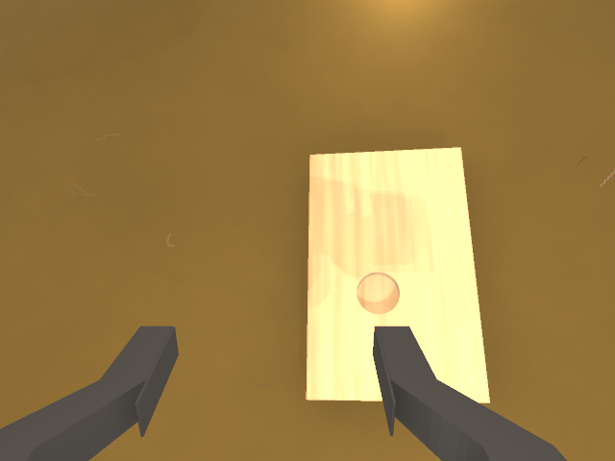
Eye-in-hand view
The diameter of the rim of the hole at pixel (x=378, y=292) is 1.6cm.
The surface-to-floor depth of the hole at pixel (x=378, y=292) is 0.5cm.
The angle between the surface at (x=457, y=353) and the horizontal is 0°.
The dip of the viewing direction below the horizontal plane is 69°.
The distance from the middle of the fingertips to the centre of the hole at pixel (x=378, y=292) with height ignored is 3.9cm.
